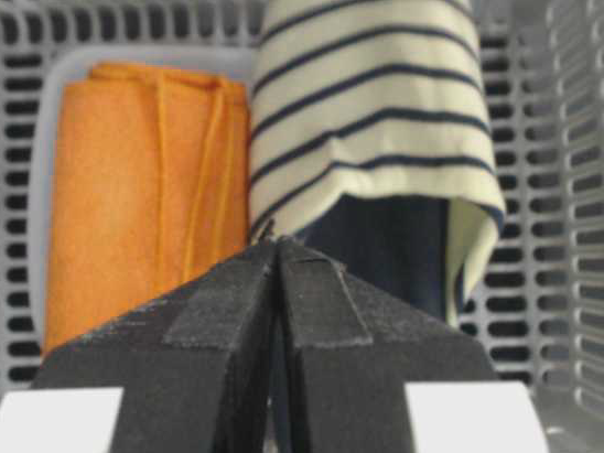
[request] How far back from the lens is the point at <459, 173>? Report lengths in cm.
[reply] 27.5
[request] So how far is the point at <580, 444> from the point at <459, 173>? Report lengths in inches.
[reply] 7.4
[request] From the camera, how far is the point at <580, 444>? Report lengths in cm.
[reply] 37.1
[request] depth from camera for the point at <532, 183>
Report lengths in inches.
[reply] 16.8
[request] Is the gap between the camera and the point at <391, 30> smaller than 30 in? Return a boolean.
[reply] true
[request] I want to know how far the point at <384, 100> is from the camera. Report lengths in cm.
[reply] 28.2
